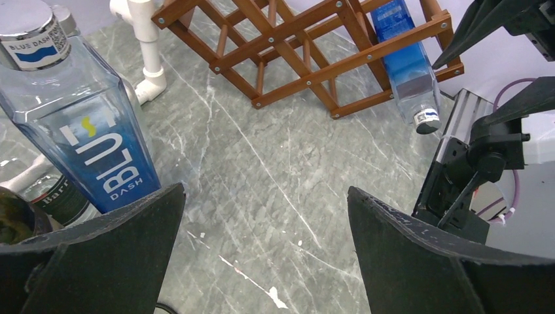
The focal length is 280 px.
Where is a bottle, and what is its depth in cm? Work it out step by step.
Position in the image: (64, 101)
Opposite edges: (31, 140), (108, 66)
Size in pixels = sqrt((108 - 31)^2 + (140 - 66)^2) = 107 px
Physical size ≈ 6.2 cm
Depth = focal length * physical size / size in pixels = 280 * 6.2 / 107 = 16.2 cm
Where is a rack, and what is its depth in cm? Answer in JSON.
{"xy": [301, 25], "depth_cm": 38.8}
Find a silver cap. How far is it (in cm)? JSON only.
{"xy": [33, 40], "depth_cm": 13.9}
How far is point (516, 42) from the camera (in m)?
0.582
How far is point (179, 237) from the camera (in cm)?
39.4
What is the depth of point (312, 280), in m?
0.397
